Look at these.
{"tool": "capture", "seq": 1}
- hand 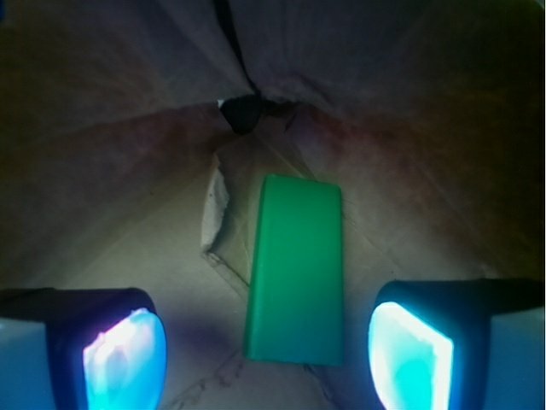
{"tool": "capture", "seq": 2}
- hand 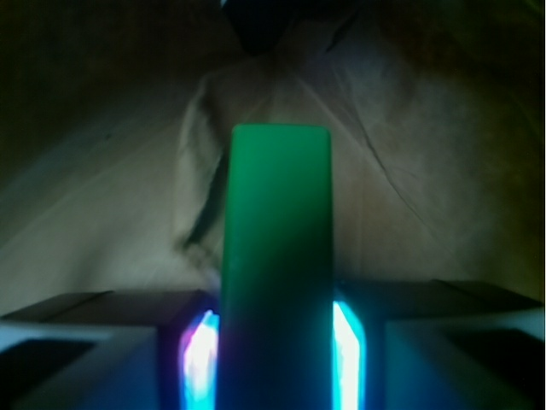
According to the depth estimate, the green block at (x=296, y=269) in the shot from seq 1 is 9.2 centimetres from the camera.
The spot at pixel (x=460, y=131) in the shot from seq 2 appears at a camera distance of 6.9 centimetres.
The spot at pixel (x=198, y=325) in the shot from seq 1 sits 10.2 centimetres from the camera.
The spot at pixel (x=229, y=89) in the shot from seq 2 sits 7.5 centimetres from the camera.
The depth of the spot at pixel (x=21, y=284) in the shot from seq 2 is 6.5 centimetres.
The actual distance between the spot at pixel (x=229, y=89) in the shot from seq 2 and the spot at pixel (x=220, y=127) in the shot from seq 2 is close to 1.1 centimetres.
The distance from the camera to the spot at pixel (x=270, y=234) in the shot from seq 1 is 9.6 centimetres.
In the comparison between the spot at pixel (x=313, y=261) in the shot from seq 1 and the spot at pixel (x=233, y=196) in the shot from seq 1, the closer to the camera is the spot at pixel (x=313, y=261) in the shot from seq 1.
